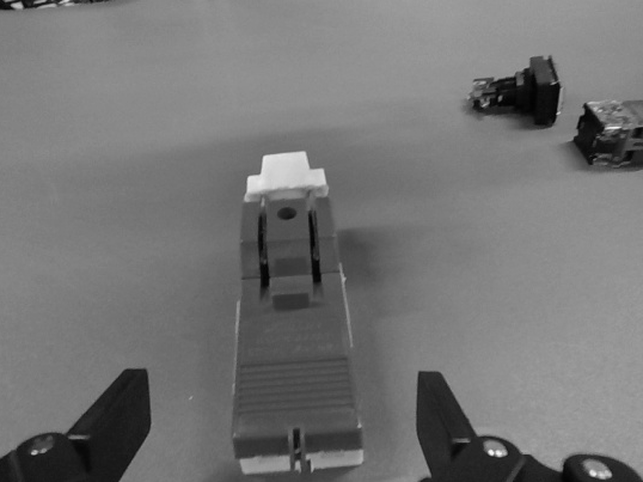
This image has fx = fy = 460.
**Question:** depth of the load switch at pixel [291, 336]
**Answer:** 6.9 inches.

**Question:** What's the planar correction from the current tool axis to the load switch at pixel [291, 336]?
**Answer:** Right by 0.1 inches, then up by 0.7 inches.

